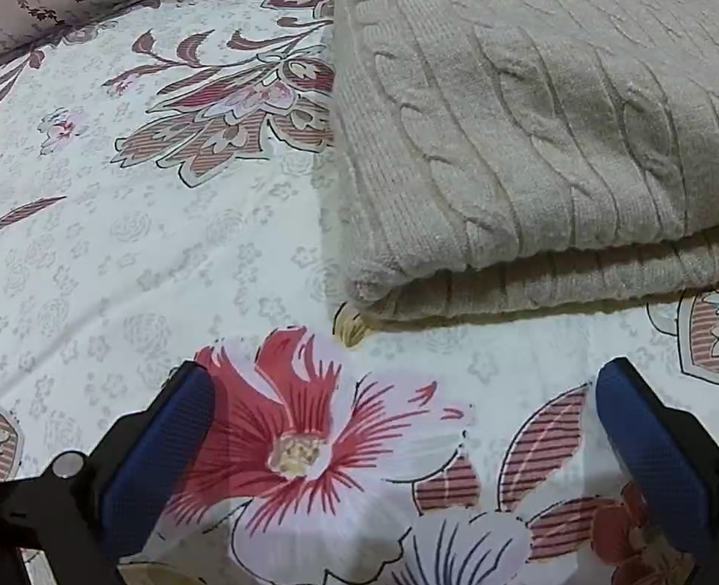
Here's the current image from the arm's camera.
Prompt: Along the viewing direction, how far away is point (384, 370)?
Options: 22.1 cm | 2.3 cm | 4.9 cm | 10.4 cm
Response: 10.4 cm

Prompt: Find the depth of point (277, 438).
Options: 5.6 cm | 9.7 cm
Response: 9.7 cm

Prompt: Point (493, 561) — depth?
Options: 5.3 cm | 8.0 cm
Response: 8.0 cm

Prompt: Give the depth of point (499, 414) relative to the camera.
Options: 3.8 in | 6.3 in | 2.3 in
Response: 3.8 in

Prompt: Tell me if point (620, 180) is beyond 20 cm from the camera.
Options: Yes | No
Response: No

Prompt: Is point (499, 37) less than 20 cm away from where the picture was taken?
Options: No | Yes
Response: Yes

